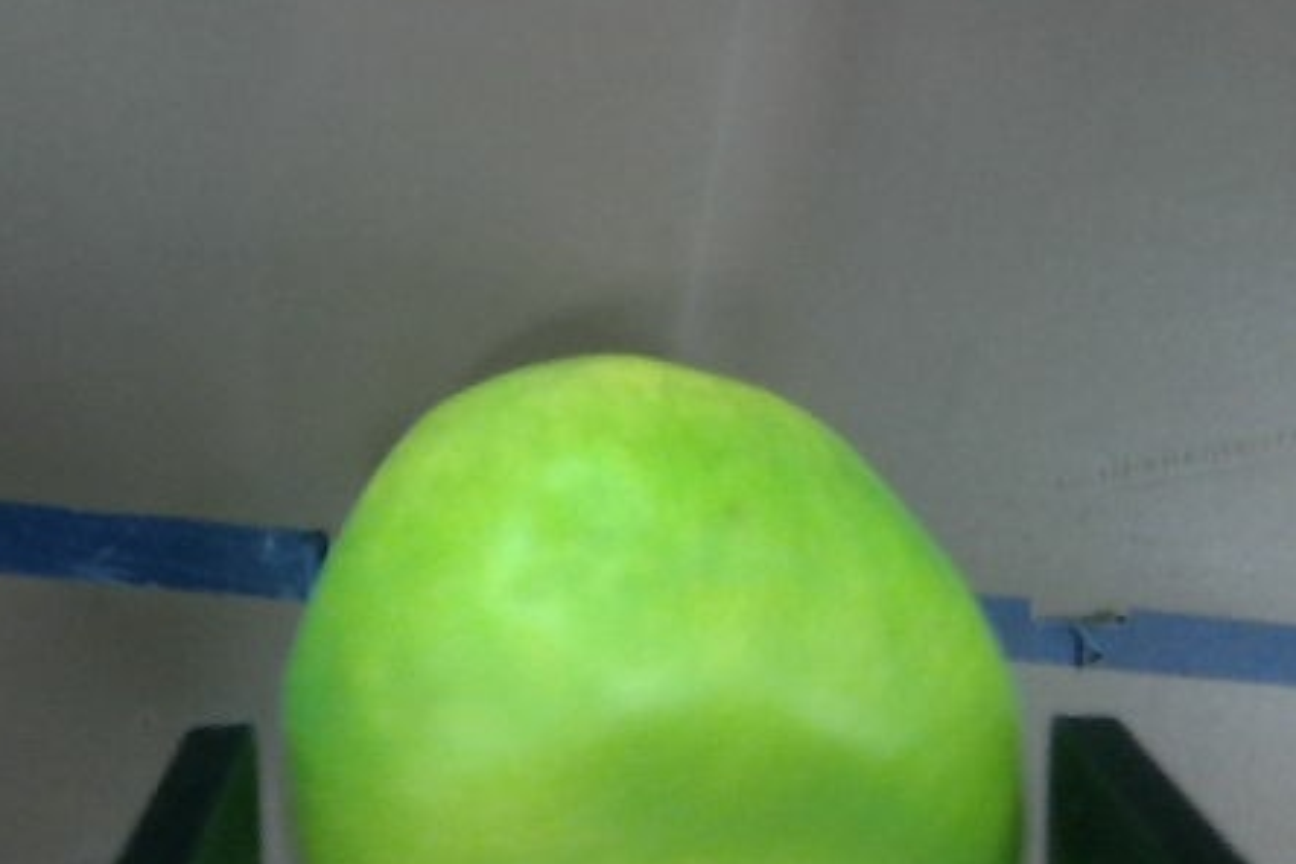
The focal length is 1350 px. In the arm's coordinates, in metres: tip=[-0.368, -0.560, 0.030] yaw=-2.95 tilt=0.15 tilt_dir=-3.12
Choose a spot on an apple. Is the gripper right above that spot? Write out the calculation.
Apple: pixel (643, 690)
Where the gripper would land: (644, 756)
Offset right in the picture ≈ -0.004 m
Offset up in the picture ≈ 0.017 m
Picture right, in the arm's axes = (cos(yaw), sin(yaw)) = (cos(-2.95), sin(-2.95)) = (-0.982, -0.190)
Picture up, in the arm's axes = (-sin(yaw), cos(yaw)) = (0.190, -0.982)
Move = offset right × picture right + offset up × picture up = -0.004 × (-0.982, -0.190) + 0.017 × (0.190, -0.982) = (0.007, -0.016) m
New position = tip + move = (-0.368, -0.560) + (0.007, -0.016) = (-0.361, -0.576) m
Length of the move = √(0.007² + (-0.016)²) = 0.017 m
Lined up (within 0.02 m)? 0.017 < 0.02, so yes
